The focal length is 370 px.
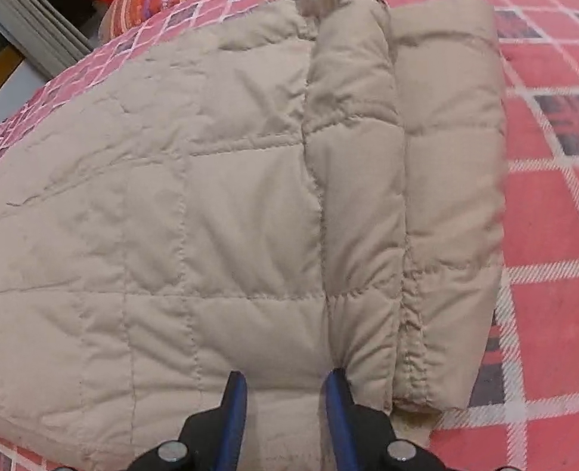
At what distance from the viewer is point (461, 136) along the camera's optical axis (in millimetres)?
119

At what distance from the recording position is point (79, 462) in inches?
4.58

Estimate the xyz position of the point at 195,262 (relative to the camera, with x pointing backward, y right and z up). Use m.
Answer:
(-0.123, -0.032, -0.009)

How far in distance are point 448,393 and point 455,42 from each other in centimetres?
13.5

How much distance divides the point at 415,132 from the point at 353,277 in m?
0.061

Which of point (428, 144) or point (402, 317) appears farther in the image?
point (428, 144)

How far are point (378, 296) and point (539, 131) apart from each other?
0.390 feet

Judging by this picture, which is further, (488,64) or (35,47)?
(35,47)

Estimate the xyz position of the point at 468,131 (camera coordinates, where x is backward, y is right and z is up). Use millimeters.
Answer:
(-119, 64, 40)

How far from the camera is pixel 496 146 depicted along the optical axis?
4.64 inches

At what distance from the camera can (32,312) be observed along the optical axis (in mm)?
141

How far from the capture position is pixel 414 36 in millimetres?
134

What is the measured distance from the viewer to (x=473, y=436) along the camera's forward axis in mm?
94

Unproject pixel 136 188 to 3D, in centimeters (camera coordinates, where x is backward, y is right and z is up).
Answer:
(-14.3, -6.3, 2.1)

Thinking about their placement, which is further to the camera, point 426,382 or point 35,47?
point 35,47

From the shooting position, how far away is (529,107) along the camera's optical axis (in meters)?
0.144

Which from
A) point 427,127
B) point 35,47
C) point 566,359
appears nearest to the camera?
point 566,359

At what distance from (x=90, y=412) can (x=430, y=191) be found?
15.2 cm

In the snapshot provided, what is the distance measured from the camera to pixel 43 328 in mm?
136

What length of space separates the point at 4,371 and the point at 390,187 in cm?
19.3

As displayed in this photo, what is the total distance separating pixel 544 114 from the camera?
0.139m

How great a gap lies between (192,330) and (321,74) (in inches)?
4.15

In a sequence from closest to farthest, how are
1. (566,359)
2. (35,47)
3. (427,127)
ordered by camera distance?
(566,359) < (427,127) < (35,47)
